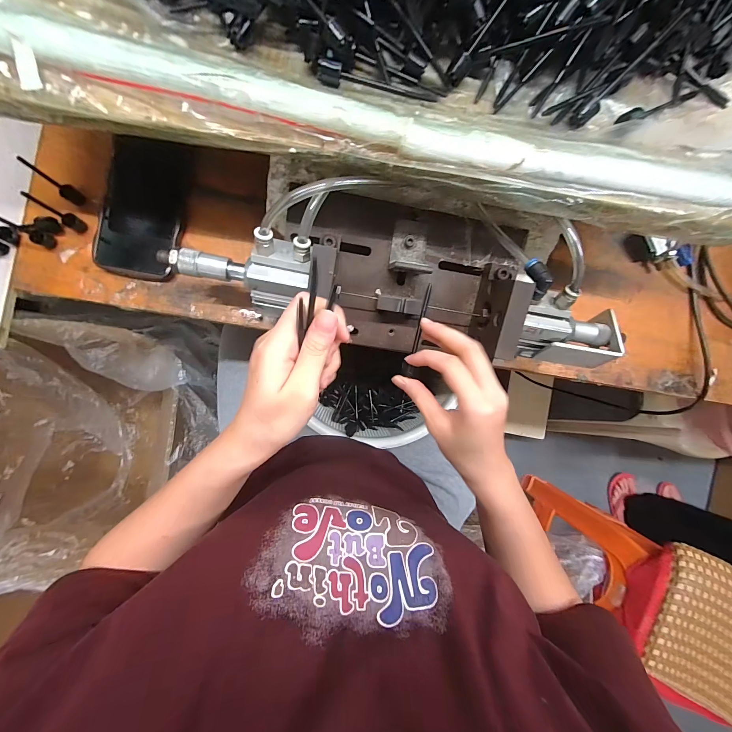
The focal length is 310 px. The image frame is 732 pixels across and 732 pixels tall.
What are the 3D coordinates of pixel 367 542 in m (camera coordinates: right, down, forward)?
(0.001, 0.138, 0.241)

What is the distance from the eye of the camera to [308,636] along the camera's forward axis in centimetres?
17.5

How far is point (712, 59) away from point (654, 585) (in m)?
0.92

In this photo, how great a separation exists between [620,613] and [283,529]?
911 millimetres

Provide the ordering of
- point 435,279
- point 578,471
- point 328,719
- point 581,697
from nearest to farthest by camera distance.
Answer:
point 328,719 < point 581,697 < point 435,279 < point 578,471

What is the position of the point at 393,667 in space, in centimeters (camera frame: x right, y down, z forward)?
(1.5, 16.5, 16.9)

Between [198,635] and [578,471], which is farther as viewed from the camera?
[578,471]

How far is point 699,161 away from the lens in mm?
256

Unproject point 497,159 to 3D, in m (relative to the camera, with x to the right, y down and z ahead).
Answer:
(0.098, -0.153, 0.229)

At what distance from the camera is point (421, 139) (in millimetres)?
220

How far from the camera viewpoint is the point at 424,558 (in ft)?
0.75

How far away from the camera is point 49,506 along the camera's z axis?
74.7cm

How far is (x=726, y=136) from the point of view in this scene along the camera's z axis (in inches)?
10.21

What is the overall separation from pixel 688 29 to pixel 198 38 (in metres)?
0.36

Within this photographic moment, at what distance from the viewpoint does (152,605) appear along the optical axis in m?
0.17

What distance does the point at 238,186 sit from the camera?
0.35 metres

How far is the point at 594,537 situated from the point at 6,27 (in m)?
1.27

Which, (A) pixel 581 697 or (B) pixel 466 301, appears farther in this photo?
(B) pixel 466 301

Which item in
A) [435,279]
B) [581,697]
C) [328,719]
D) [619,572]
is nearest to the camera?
[328,719]

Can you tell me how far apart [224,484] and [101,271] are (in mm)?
285

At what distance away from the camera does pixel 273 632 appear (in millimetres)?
173

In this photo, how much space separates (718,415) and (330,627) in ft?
2.94

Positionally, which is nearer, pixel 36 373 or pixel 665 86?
pixel 665 86
